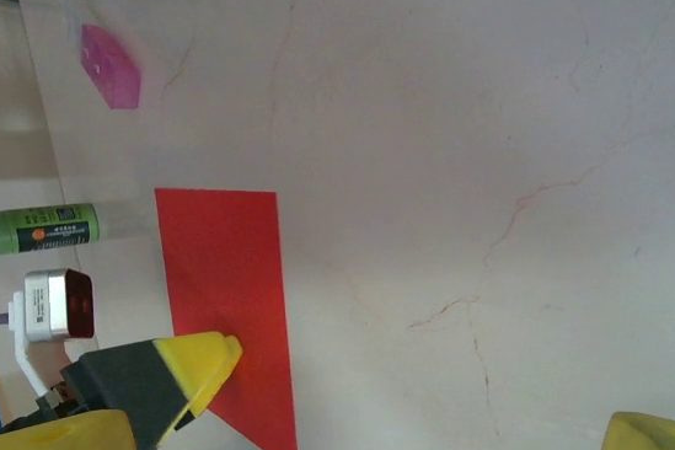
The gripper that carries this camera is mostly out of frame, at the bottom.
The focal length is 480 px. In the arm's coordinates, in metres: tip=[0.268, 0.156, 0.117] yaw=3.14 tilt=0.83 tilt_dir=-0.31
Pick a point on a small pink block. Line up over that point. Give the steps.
Small pink block: at (108, 65)
Spot straight below the gripper: (591, 311)
Error right in the picture ≈ -0.406 m
Error up in the picture ≈ 0.120 m
Picture right, in the arm's axes = (cos(yaw), sin(yaw)) = (cos(3.14), sin(3.14)) = (-1.000, 0.002)
Picture up, in the arm's axes = (-sin(yaw), cos(yaw)) = (-0.002, -1.000)
Move = error right × picture right + error up × picture up = -0.406 × (-1.000, 0.002) + 0.120 × (-0.002, -1.000) = (0.406, -0.121) m
Target = tip + move = (0.268, 0.156) + (0.406, -0.121) = (0.674, 0.035) m
Distance to move = √(0.406² + (-0.121)²) = 0.424 m
Already lined up (within 0.02 m)? 0.424 ≥ 0.02, so no
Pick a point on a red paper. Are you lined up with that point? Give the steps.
Red paper: at (220, 235)
Spot straight below the gripper: (591, 311)
Error right in the picture ≈ -0.265 m
Error up in the picture ≈ -0.010 m (measured parallel to the ground, though from here the point appears above the landing spot)
Picture right, in the arm's axes = (cos(yaw), sin(yaw)) = (cos(3.14), sin(3.14)) = (-1.000, 0.002)
Picture up, in the arm's axes = (-sin(yaw), cos(yaw)) = (-0.002, -1.000)
Move = error right × picture right + error up × picture up = -0.265 × (-1.000, 0.002) + (-0.010) × (-0.002, -1.000) = (0.265, 0.009) m
Target = tip + move = (0.268, 0.156) + (0.265, 0.009) = (0.533, 0.165) m
Distance to move = √(0.265² + 0.009²) = 0.265 m
Lined up (within 0.02 m)? 0.265 ≥ 0.02, so no
